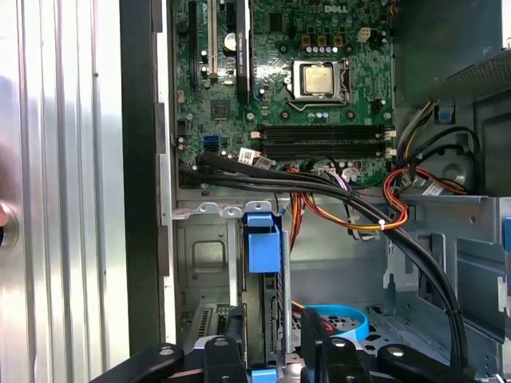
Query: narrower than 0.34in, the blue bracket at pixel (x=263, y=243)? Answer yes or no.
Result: no
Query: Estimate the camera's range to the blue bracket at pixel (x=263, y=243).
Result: 21.1cm
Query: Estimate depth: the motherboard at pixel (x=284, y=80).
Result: 34.9cm
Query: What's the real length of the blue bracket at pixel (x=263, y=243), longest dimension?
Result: 4.0cm
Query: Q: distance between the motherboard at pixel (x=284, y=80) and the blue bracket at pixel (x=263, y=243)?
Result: 21.3cm
